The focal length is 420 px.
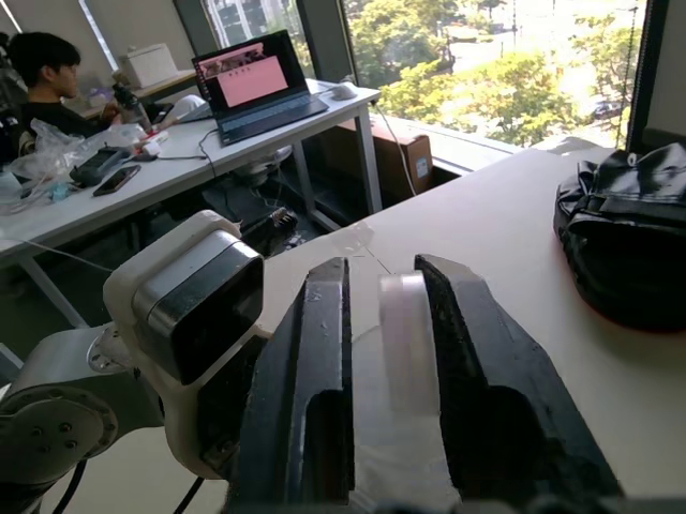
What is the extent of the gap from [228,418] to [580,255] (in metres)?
0.364

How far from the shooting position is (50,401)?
19.9 centimetres

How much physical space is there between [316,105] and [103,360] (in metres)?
0.928

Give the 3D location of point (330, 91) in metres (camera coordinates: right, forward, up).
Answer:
(-0.004, 1.071, 0.412)

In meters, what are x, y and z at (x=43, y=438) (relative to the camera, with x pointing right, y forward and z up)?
(-0.136, 0.206, -0.085)

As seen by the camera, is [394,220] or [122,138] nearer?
[394,220]

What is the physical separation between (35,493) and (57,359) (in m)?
0.074

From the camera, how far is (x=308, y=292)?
0.277ft

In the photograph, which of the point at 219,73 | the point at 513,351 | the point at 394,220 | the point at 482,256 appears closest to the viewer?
the point at 513,351

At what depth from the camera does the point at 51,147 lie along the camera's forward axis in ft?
3.594

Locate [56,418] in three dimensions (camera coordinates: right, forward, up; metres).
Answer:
(-0.128, 0.203, -0.074)

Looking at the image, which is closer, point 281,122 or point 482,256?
point 482,256

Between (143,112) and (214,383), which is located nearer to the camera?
(214,383)

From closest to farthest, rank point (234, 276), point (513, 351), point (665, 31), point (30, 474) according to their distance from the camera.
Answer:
point (513, 351) < point (234, 276) < point (30, 474) < point (665, 31)

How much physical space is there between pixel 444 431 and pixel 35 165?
4.199ft

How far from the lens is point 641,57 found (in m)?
0.801

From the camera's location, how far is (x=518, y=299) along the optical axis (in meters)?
0.444

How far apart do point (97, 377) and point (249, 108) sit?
943 millimetres

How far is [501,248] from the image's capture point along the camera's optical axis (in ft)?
1.690

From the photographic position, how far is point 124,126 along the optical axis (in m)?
1.097

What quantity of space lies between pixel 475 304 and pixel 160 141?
117.7 centimetres

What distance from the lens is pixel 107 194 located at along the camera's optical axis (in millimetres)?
963

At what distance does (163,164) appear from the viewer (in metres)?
1.005
